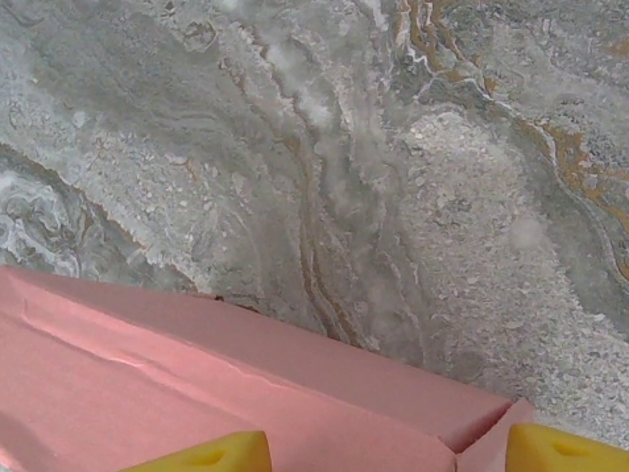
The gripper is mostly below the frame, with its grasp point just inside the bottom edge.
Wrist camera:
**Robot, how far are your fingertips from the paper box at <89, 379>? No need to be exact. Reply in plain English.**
That's about 3 inches.

